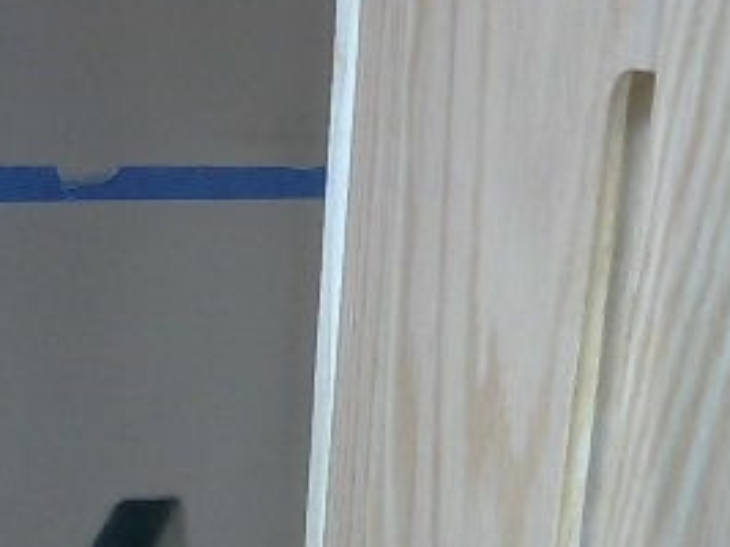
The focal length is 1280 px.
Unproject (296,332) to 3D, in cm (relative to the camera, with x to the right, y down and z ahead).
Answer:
(-2.0, 1.8, 39.2)

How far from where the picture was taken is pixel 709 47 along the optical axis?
212 mm

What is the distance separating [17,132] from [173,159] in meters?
0.042

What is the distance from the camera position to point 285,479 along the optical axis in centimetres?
40.4

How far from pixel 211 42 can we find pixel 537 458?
0.156 metres

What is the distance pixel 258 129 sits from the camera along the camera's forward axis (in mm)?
369

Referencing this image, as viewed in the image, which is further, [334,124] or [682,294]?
[334,124]

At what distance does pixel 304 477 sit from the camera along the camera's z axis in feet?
1.333

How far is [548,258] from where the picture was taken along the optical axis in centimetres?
26.3

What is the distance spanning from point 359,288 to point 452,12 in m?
0.091

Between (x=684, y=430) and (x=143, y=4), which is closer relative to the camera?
(x=684, y=430)

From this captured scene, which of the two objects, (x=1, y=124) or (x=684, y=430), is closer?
(x=684, y=430)

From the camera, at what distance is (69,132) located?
13.76 inches

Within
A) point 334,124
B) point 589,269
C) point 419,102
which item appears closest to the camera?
point 589,269

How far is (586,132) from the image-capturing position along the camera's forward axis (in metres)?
0.248

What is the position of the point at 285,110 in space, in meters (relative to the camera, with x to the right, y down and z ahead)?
(-0.023, -0.047, 0.371)

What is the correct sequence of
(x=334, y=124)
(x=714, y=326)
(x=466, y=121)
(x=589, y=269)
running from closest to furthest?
(x=714, y=326) < (x=589, y=269) < (x=466, y=121) < (x=334, y=124)

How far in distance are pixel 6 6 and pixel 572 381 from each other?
0.586ft

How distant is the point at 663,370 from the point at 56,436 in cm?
20.3

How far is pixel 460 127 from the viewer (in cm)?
29.9

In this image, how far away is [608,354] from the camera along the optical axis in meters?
0.247

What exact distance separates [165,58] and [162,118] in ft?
0.054

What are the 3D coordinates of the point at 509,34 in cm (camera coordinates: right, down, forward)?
(3.1, -5.2, 27.5)
